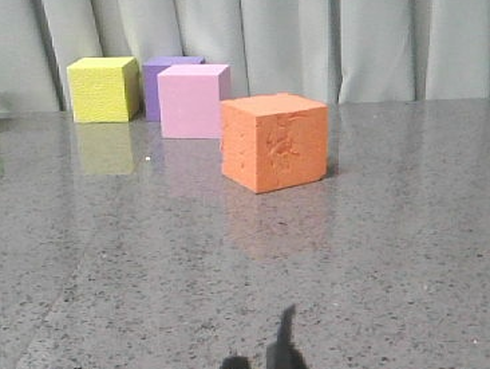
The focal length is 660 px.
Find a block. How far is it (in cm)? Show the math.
Position in the image: (275, 134)
Opposite edges: (222, 143), (327, 143)
Size in pixels = 327 - 222 = 105 px
Actual size ~ 8.2 cm
Depth = focal length * actual size / size in pixels = 660 * 8.2 / 105 = 51.5 cm
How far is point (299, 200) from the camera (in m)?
0.48
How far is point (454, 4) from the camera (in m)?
0.72
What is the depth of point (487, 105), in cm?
72.9
